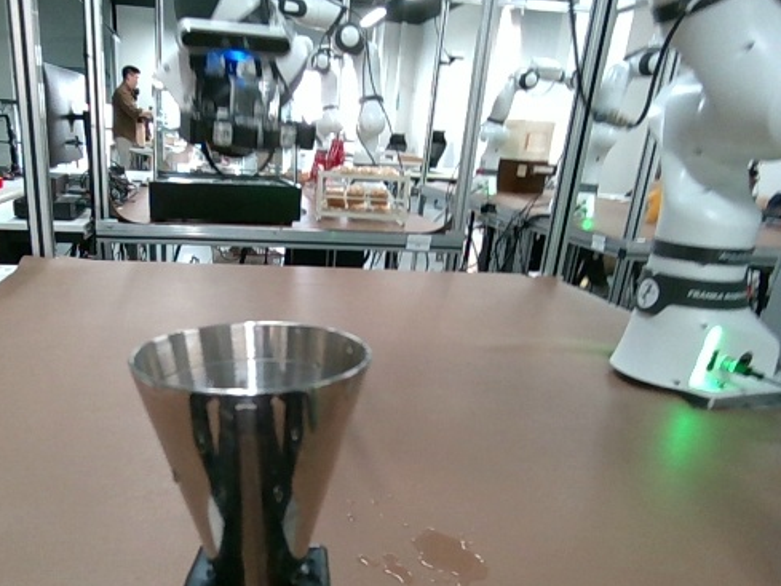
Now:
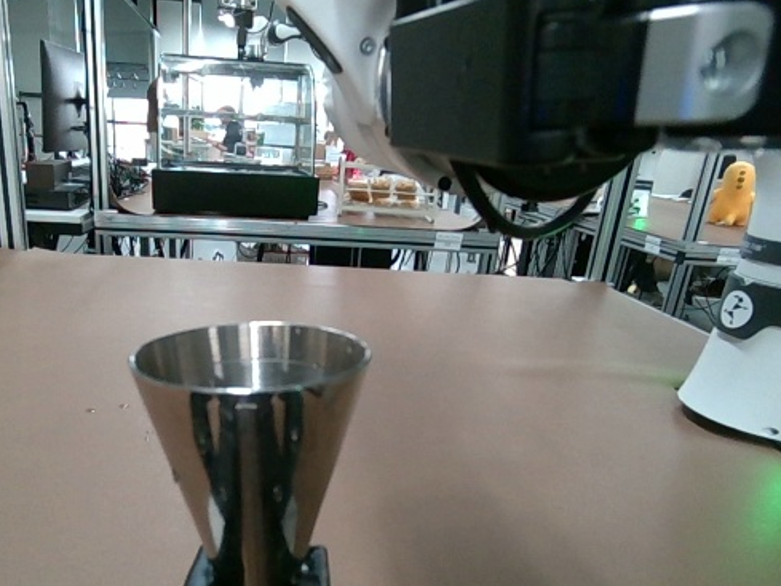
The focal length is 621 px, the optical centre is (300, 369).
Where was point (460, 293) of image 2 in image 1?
[432, 288]
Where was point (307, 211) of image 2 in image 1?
[291, 218]
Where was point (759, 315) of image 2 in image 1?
[663, 296]
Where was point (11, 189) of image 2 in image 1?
[43, 203]
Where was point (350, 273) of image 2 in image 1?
[334, 273]
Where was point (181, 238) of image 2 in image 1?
[174, 244]
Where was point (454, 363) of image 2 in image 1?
[438, 342]
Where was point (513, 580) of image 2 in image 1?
[495, 476]
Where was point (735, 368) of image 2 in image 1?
[649, 337]
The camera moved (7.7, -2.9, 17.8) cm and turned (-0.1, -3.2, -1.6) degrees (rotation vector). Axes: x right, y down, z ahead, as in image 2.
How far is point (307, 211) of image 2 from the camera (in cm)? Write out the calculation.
In image 1: (291, 218)
Lens distortion: small
With the camera's turn undone = (291, 218) rotated by (0.1, 3.2, 1.6) degrees = (330, 217)
Disparity in x = 330 - 307 = 23 px
Pixels from centre = 330 - 300 = 30 px
Depth = (focal length * move right - pixels from centre * move ahead) / disparity = (621 * 7.7 - 30 * 17.8) / 23 = (4781.7 - 534) / 23 = 4247.7 / 23 = 184.7 cm
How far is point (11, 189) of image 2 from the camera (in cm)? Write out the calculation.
In image 1: (43, 203)
Lens distortion: small
With the camera's turn undone = (43, 203) rotated by (0.1, 3.2, 1.6) degrees = (87, 199)
Disparity in x = 87 - 11 = 76 px
Pixels from centre = 87 - 300 = -213 px
Depth = (focal length * move right - pixels from centre * move ahead) / disparity = (621 * 7.7 - (-213) * 17.8) / 76 = (4781.7 - (-3791.4)) / 76 = 8573.1 / 76 = 112.8 cm
